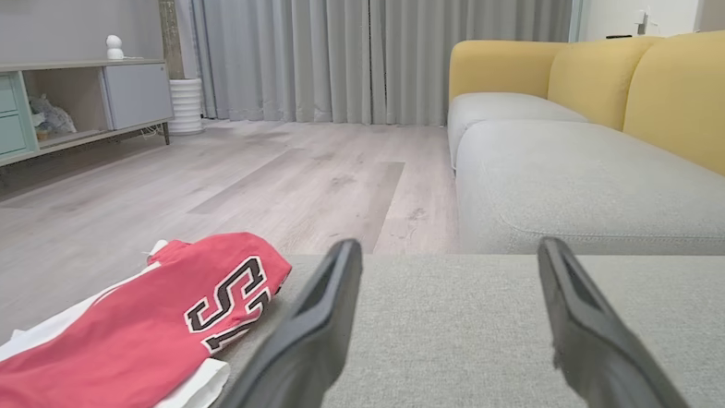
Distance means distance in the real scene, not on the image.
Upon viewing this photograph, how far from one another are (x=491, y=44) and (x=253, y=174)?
1.665 m

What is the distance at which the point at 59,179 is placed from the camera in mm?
2279

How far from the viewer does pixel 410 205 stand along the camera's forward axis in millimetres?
1797

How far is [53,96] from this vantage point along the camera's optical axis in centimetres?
251.8

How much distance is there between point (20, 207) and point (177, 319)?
193.3 centimetres

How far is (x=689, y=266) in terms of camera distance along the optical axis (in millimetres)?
410

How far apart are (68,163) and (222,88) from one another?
158.4 cm

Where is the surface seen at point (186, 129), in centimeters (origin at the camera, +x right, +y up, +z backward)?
(-116.1, 49.8, -329.6)

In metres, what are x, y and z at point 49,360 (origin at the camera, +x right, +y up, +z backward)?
(-0.197, -0.100, -0.317)

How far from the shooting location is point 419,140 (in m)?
3.091

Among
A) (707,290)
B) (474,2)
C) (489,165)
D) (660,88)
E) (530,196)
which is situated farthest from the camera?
(474,2)

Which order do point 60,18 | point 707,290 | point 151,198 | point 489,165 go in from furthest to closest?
point 60,18 → point 151,198 → point 489,165 → point 707,290

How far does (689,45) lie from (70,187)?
2.421m

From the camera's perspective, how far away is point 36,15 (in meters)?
2.506

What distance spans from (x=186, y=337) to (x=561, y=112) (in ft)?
6.261

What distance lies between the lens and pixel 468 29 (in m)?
3.490

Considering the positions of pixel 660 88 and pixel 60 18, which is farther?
pixel 60 18

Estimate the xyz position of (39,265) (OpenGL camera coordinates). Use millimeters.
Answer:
(-893, -173, -1411)

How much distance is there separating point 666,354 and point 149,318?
366 mm

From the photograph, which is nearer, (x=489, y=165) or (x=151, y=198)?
(x=489, y=165)

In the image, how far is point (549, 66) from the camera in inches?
103.76

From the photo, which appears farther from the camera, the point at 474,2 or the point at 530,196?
the point at 474,2

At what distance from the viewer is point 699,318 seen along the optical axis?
0.313 meters
